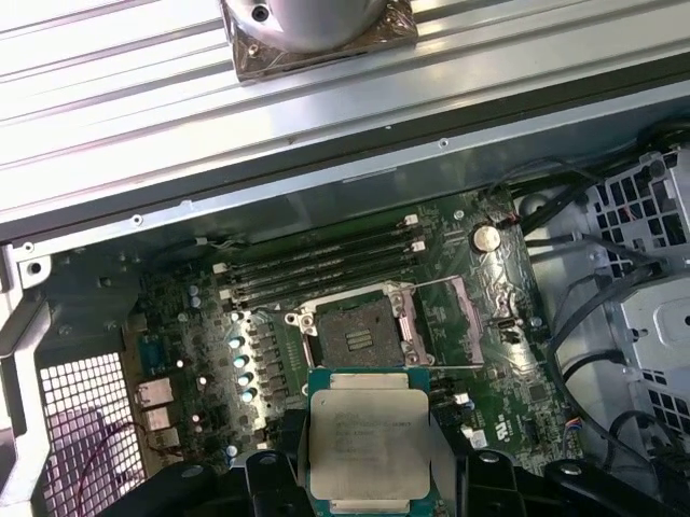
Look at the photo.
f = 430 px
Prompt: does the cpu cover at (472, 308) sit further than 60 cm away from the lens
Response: nope

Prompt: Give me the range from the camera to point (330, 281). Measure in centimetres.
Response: about 33.0 cm

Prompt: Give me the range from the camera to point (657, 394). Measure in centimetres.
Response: about 31.7 cm

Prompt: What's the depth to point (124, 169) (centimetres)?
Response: about 36.2 cm

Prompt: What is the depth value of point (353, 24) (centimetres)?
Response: about 34.3 cm

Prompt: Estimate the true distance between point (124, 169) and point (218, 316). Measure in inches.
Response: about 6.0 in

